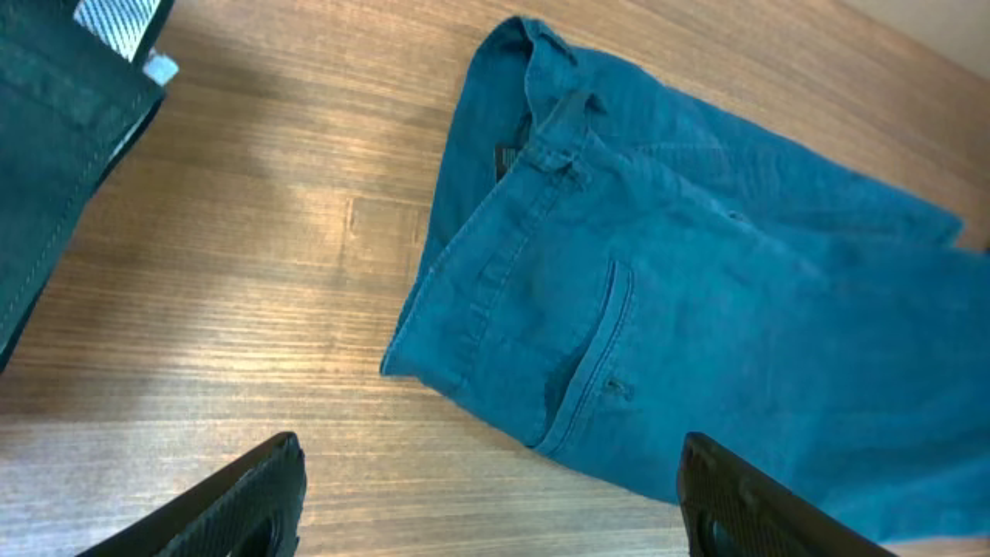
The remaining forward travel before the fingers are even with the fabric seen at (x=686, y=283) is 233 mm.
The TCP, moving up or down in the tool frame to center on the small label, needs to go 8 mm up.
Measured along the approach axis, the fingertips are short of the small label by 228 mm.
To line the gripper up with the small label, it needs to move 7 mm right.
